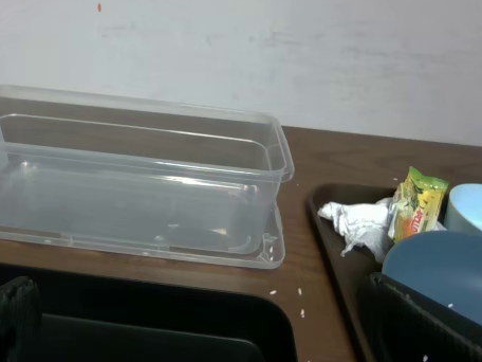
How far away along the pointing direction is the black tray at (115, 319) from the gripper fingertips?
11.4cm or so.
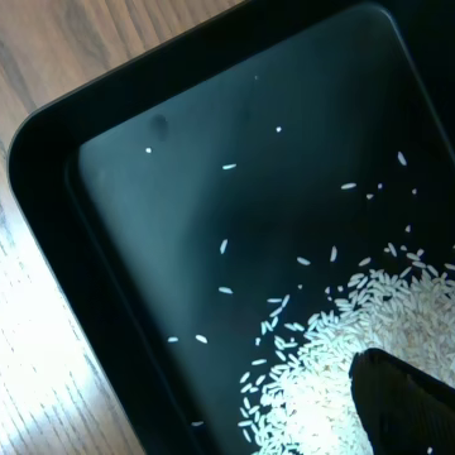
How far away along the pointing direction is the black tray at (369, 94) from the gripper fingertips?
11.9cm or so.
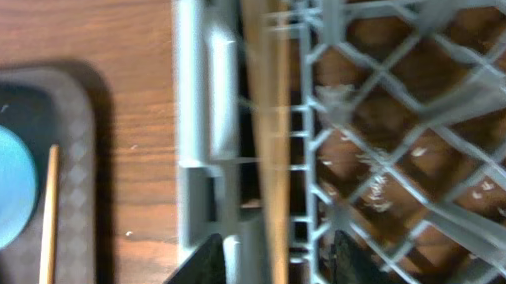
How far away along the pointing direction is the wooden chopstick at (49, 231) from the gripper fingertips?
12.1cm or so.
